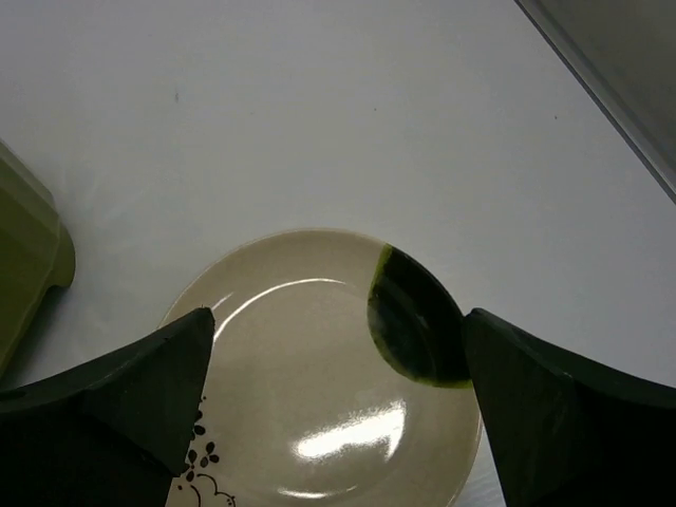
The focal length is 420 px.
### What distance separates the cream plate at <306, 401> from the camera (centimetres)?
19.0 cm

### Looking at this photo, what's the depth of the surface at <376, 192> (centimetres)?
24.7 cm

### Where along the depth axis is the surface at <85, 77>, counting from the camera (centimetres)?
29.4 cm

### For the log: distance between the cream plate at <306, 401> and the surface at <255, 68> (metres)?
0.233 m

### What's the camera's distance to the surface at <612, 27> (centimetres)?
31.4 cm

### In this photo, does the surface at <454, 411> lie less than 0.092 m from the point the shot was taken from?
No

